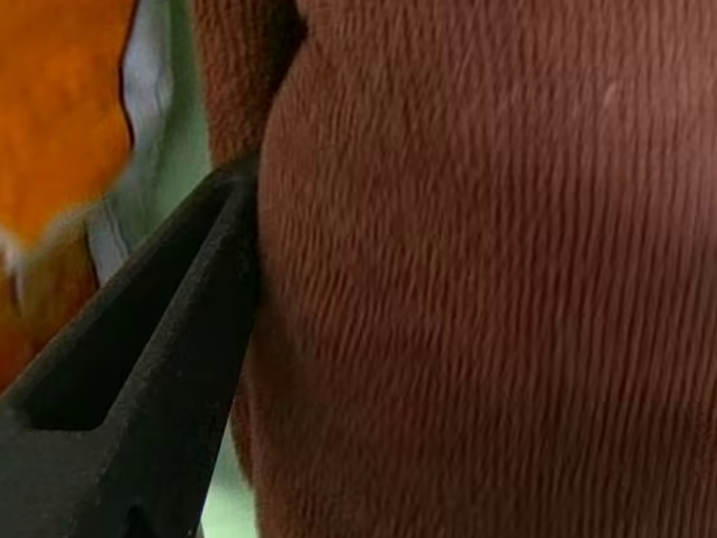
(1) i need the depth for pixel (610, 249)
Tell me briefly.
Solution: It's roughly 83 mm from the lens.
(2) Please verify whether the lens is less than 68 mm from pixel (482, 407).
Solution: no
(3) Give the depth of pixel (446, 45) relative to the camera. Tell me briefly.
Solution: Approximately 80 mm.
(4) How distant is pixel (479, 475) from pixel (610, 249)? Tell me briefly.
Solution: 31 mm or so.
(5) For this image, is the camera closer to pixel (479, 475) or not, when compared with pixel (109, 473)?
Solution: no
